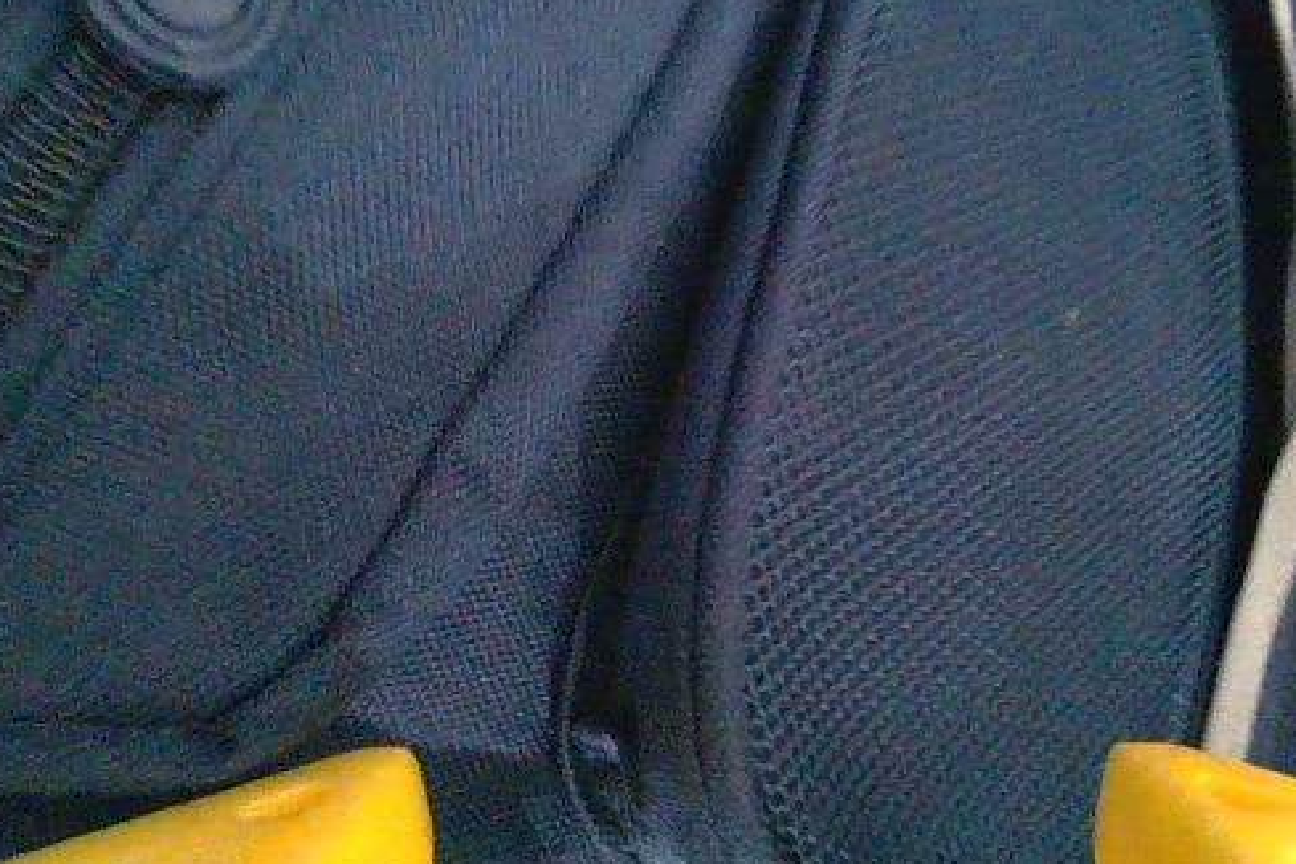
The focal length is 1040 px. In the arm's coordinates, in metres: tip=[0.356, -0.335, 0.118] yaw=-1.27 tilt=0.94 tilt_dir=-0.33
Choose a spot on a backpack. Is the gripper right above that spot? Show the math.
Backpack: at (695, 308)
Going straight down, the gripper lands at: (727, 788)
Offset right in the picture ≈ -0.002 m
Offset up in the picture ≈ 0.049 m
Picture right, in the arm's axes = (cos(yaw), sin(yaw)) = (cos(-1.27), sin(-1.27)) = (0.296, -0.955)
Picture up, in the arm's axes = (-sin(yaw), cos(yaw)) = (0.955, 0.296)
Move = offset right × picture right + offset up × picture up = -0.002 × (0.296, -0.955) + 0.049 × (0.955, 0.296) = (0.046, 0.016) m
Goal = tip + move = (0.356, -0.335) + (0.046, 0.016) = (0.402, -0.319) m
Distance to move = √(0.046² + 0.016²) = 0.049 m
Lined up (within 0.02 m)? 0.049 ≥ 0.02, so no
